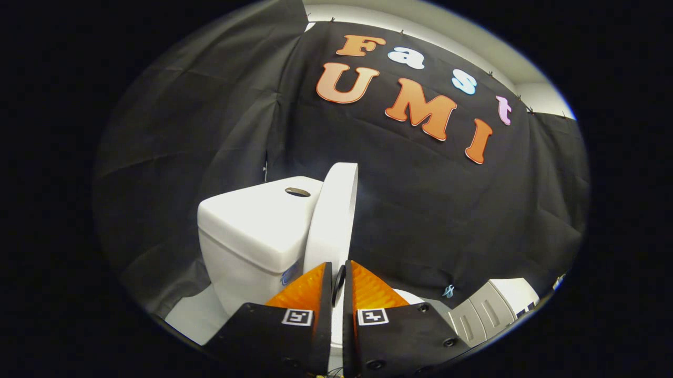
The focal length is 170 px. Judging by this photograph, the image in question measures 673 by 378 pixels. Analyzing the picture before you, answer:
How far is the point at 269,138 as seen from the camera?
1.003 meters

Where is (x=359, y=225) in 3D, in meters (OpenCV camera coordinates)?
(0.132, 0.271, 1.180)

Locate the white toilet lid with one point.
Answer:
(334, 215)

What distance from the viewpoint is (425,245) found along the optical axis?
111.3cm

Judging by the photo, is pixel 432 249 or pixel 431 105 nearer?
pixel 431 105

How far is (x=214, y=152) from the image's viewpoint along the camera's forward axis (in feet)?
2.175

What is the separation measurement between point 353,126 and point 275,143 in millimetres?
551

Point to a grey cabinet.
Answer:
(486, 310)

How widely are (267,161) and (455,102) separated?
1390 mm

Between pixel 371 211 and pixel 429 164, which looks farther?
pixel 371 211

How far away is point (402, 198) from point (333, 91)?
947 mm

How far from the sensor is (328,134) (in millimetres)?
1048

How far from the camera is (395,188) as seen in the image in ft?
3.469

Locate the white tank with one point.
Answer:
(252,226)

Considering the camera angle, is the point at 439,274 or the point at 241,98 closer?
the point at 241,98

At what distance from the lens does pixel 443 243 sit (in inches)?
42.46

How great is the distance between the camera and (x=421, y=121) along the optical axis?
0.892m

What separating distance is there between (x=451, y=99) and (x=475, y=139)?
35.7 centimetres

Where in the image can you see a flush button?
(297, 192)

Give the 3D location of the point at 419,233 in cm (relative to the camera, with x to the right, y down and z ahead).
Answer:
(56.2, 34.1, 109.8)

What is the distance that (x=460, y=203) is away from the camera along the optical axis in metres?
0.980
